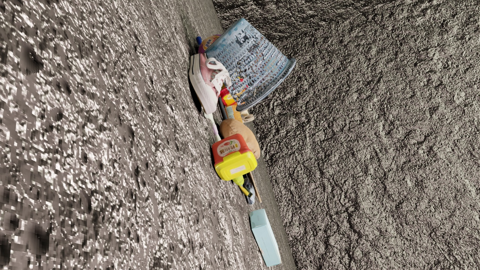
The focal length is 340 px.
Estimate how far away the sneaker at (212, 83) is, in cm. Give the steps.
Edge pixels: (190, 56), (216, 109)
Real size across the line of sight ~ 14.7 cm
Apparent size = sqrt((216 - 190)**2 + (109 - 56)**2) = 59 px
Depth = focal length * real size / apparent size = 340 * 14.7 / 59 = 84.7 cm
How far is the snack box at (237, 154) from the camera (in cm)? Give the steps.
Edge pixels: (215, 170), (253, 153)
Real size across the line of sight ~ 9.5 cm
Apparent size = sqrt((253 - 215)**2 + (170 - 153)**2) = 42 px
Depth = focal length * real size / apparent size = 340 * 9.5 / 42 = 76.9 cm
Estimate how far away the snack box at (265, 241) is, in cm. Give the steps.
Edge pixels: (254, 210), (274, 265)
Real size across the line of sight ~ 18.1 cm
Apparent size = sqrt((274 - 254)**2 + (265 - 210)**2) = 59 px
Depth = focal length * real size / apparent size = 340 * 18.1 / 59 = 104.3 cm
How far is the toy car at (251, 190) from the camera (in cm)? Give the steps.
Edge pixels: (246, 176), (252, 204)
Real size across the line of sight ~ 9.4 cm
Apparent size = sqrt((252 - 246)**2 + (204 - 176)**2) = 29 px
Depth = focal length * real size / apparent size = 340 * 9.4 / 29 = 110.2 cm
